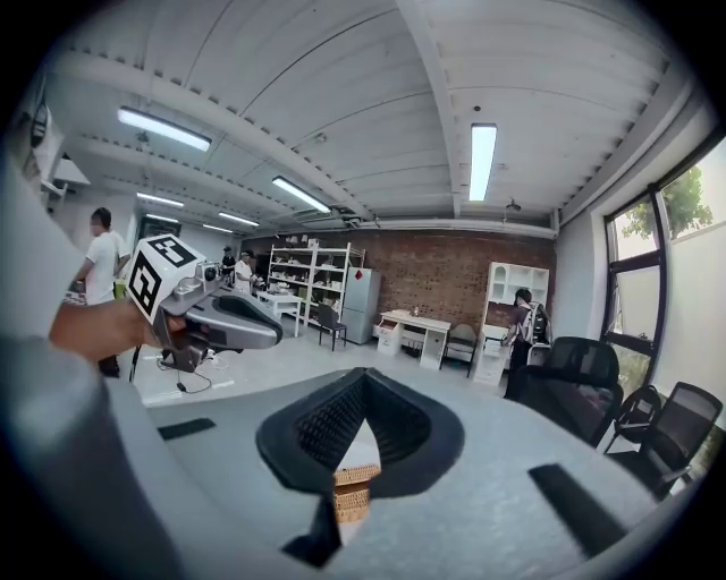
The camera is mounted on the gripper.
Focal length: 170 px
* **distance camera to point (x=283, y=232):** 5.55 m
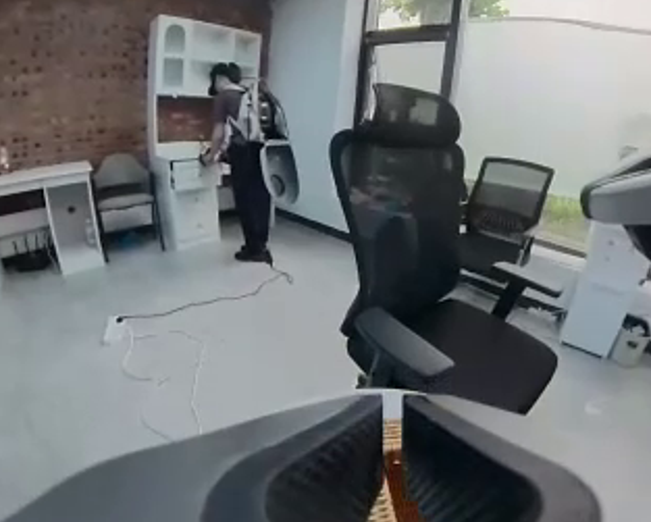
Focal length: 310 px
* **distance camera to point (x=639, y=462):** 0.77 m
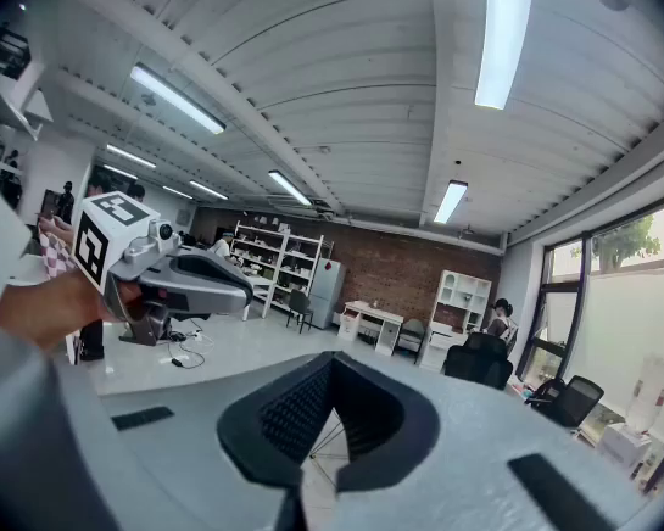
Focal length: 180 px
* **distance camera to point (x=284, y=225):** 4.73 m
